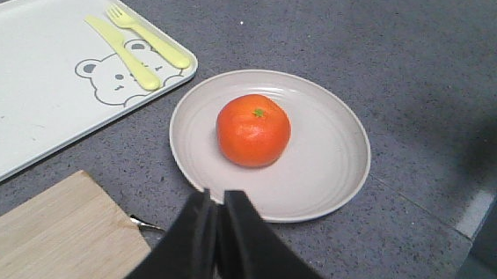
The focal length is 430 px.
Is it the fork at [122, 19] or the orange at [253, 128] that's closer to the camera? the orange
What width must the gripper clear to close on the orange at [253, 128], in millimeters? roughly 70 mm
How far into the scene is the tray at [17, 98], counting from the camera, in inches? roughly 18.4 in
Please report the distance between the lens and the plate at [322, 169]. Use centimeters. roughly 43.3 cm
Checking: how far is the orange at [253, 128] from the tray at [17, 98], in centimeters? roughly 26.2 cm
